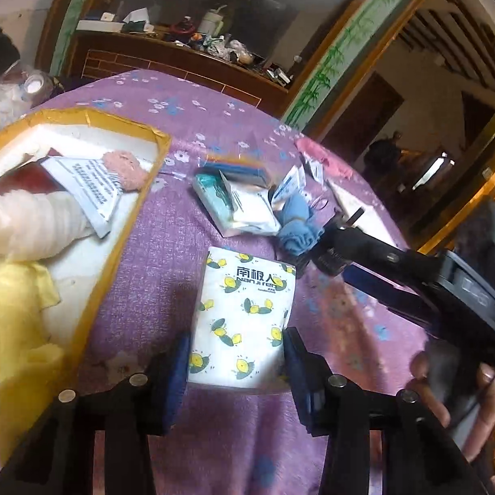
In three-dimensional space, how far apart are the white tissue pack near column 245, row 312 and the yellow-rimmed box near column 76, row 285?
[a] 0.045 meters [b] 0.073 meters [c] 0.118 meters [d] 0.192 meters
[c] 0.118 meters
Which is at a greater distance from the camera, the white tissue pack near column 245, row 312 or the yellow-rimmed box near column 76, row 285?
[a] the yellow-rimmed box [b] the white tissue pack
[a] the yellow-rimmed box
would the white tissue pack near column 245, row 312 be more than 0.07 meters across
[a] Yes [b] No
[b] No
